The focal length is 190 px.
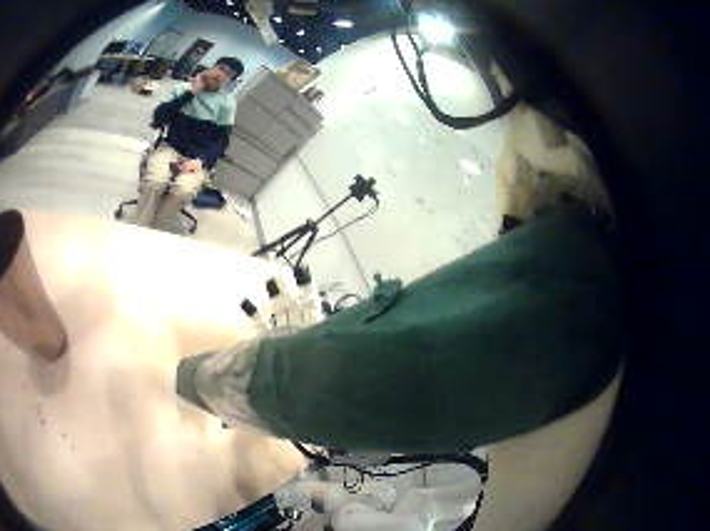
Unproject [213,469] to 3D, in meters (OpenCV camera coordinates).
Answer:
(-0.247, 0.414, 0.148)

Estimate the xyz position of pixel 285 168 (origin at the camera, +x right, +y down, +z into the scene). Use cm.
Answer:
(-73.3, -119.8, 205.3)

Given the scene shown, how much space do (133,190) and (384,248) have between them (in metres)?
2.07

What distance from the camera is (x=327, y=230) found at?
1.56m

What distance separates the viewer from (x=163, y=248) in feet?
1.08

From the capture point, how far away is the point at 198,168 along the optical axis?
81.7 cm

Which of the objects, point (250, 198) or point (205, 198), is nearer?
point (205, 198)

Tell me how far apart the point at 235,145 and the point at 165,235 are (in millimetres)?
1866

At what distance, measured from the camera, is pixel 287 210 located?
186.2 centimetres

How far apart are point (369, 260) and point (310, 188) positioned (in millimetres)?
999

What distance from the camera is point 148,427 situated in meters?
0.10

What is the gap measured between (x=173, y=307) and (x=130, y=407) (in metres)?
0.25

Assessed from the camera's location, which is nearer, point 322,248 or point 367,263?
point 367,263

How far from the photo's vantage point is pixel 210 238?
4.378ft

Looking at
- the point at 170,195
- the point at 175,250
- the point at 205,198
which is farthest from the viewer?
the point at 205,198

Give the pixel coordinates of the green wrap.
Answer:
(432,350)

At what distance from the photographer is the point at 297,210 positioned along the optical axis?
1.80m

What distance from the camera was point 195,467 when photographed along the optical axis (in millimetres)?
124
